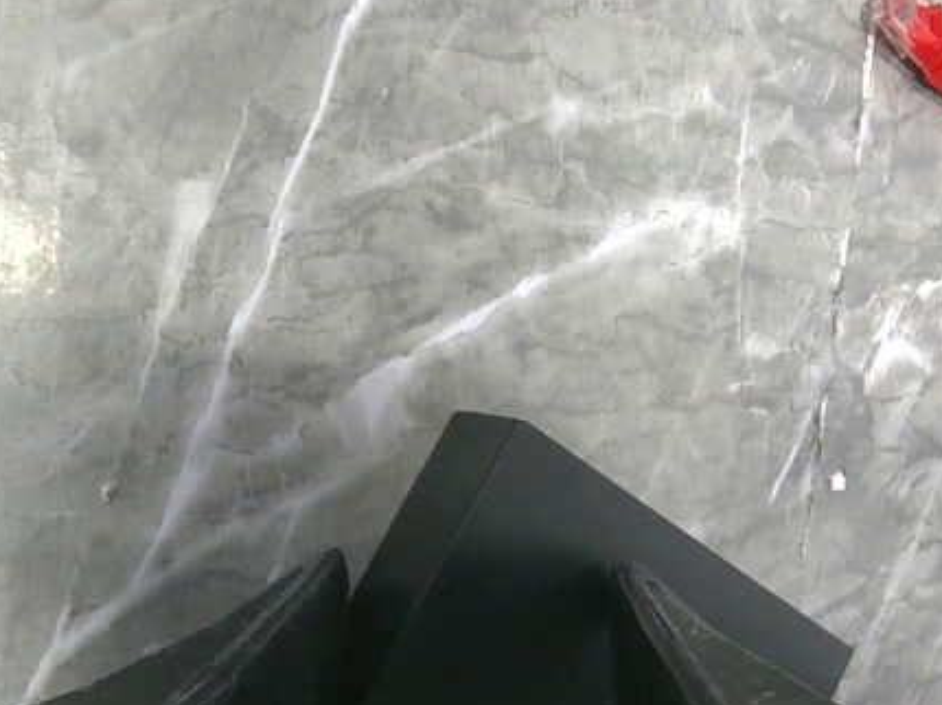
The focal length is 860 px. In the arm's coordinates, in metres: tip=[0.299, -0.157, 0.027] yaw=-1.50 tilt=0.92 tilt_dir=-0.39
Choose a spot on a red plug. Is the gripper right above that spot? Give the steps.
Red plug: pixel (929, 36)
Spot straight below the gripper: (475, 580)
Offset right in the image ≈ 0.123 m
Offset up in the image ≈ 0.120 m
Image right, in the arm's axes = (cos(yaw), sin(yaw)) = (cos(-1.50), sin(-1.50)) = (0.071, -0.997)
Image up, in the arm's axes = (-sin(yaw), cos(yaw)) = (0.997, 0.071)
Move = offset right × image right + offset up × image up = 0.123 × (0.071, -0.997) + 0.120 × (0.997, 0.071) = (0.128, -0.114) m
New position = tip + move = (0.299, -0.157) + (0.128, -0.114) = (0.427, -0.271) m
Length of the move = √(0.128² + (-0.114)²) = 0.171 m
Lined up (within 0.02 m)? 0.171 ≥ 0.02, so no
